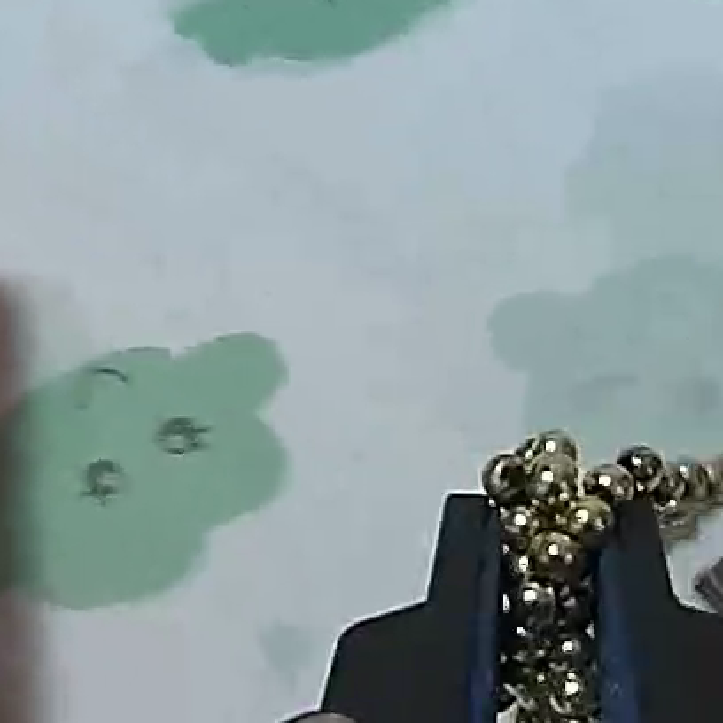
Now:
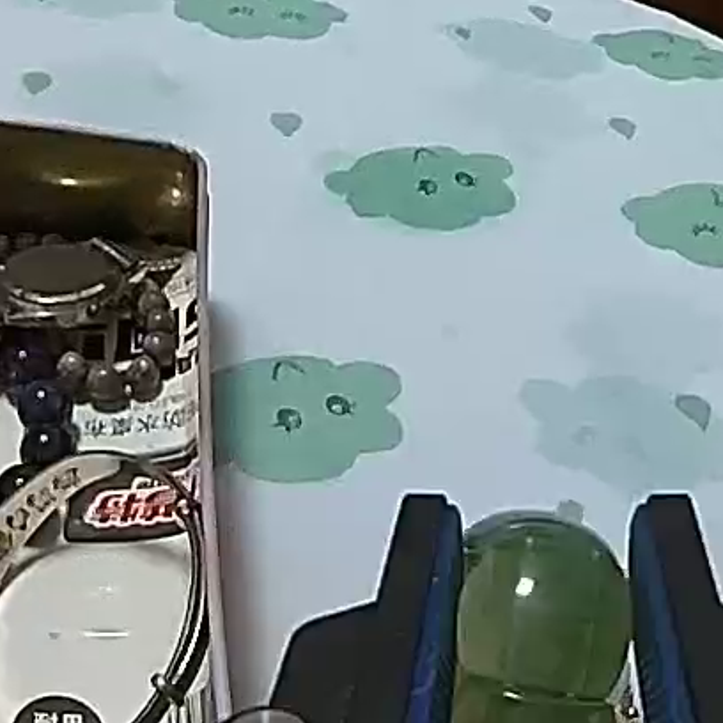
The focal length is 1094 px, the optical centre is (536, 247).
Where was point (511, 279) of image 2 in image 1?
[469, 111]
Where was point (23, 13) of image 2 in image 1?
out of view
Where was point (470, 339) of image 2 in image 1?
[401, 244]
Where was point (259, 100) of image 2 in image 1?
out of view
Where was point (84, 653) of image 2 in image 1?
out of view
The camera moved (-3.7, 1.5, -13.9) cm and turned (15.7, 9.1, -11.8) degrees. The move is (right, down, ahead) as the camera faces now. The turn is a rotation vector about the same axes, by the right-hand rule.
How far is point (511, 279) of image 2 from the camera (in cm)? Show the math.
In image 1: (469, 111)
Lens distortion: small
With the camera's turn undone = (469, 111) rotated by (-15.7, -9.1, 11.8) degrees = (290, 382)
Shift in x = 290 - 511 = -221 px
Pixels from centre = 290 - 536 = -246 px
Depth = (focal length × move right - pixels from centre × move ahead) / shift = (1094 × (-3.7) - (-246) × (-13.9)) / (-221) = (-4047.8 - 3419.4) / (-221) = -7467.2 / (-221) = 33.8 cm
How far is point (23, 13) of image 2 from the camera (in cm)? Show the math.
In image 1: out of view, so can't triangulate
Depth ≈ 37.3 cm
